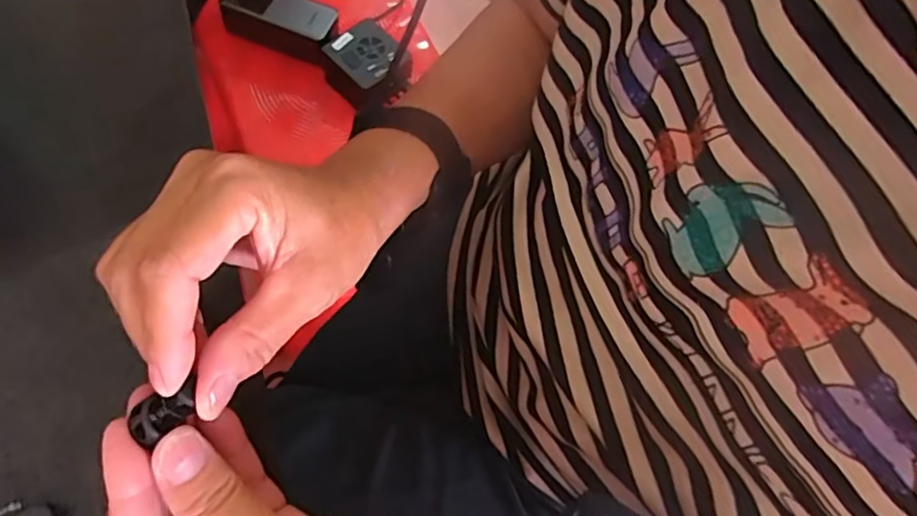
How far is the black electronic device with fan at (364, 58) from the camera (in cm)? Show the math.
Opposite edges: (388, 31), (343, 77)
Physical size: about 7.3 cm
Apparent size = sqrt((388 - 343)^2 + (77 - 31)^2) = 64 px
Focal length: about 610 px
Depth = focal length * physical size / apparent size = 610 * 7.3 / 64 = 69.6 cm
